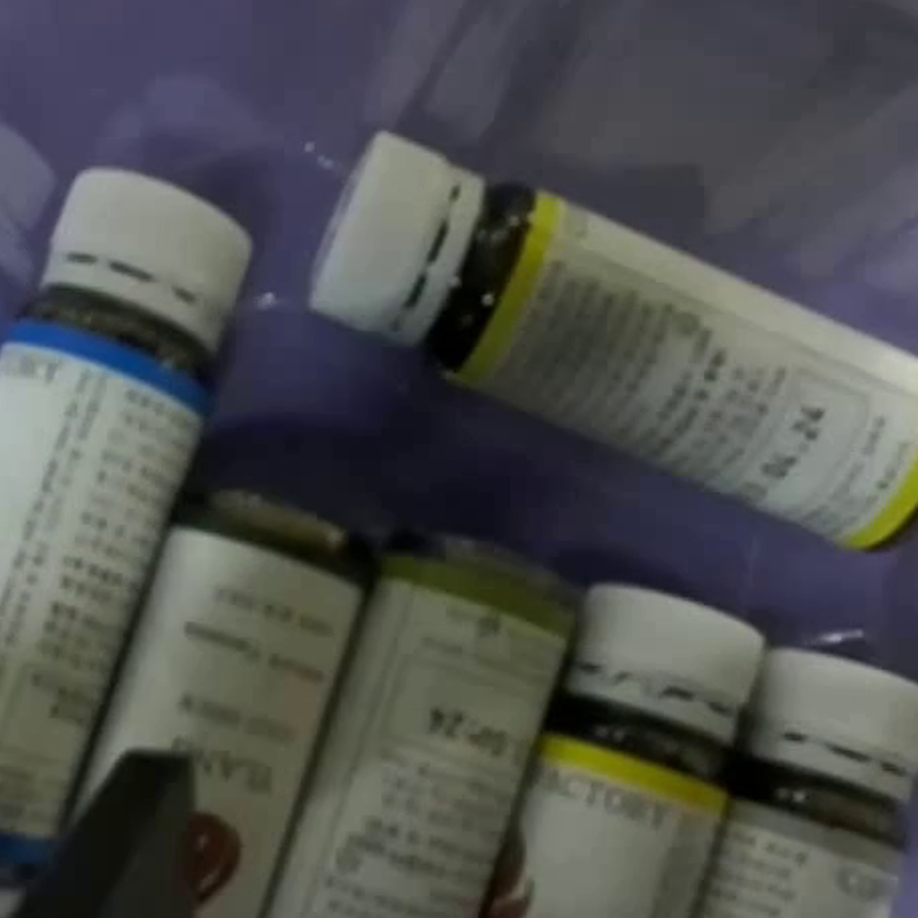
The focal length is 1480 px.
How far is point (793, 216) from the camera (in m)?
0.195
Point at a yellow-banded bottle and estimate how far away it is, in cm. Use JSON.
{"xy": [693, 360], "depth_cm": 17.1}
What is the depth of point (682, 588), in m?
0.191
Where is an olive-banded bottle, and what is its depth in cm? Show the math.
Position in the image: (416, 824)
Opposite edges: (311, 776), (505, 840)
Size in the image = sqrt((505 - 311)^2 + (840 - 776)^2) = 204 px
Real size: about 2.2 cm
Depth = focal length * real size / size in the image = 1480 * 2.2 / 204 = 16.0 cm
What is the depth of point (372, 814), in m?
0.159
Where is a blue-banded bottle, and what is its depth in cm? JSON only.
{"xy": [25, 559], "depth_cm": 15.6}
